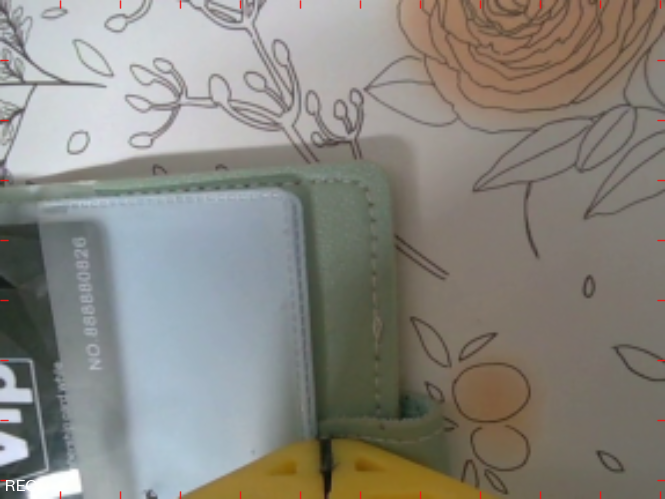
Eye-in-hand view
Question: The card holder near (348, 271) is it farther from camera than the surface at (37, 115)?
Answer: No.

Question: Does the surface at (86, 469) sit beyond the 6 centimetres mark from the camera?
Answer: Yes.

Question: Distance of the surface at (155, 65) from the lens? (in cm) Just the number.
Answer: 10.0

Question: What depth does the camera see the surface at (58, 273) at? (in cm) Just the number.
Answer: 9.8

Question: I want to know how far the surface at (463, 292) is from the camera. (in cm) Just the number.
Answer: 8.8

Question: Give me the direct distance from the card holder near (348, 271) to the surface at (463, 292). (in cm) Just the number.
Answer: 2.0

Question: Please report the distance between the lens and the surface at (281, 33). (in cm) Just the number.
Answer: 9.2

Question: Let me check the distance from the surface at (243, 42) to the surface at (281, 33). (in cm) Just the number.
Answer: 0.8

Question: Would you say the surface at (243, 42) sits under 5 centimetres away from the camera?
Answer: No.

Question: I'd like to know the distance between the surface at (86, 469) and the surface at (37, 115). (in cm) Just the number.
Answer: 7.6

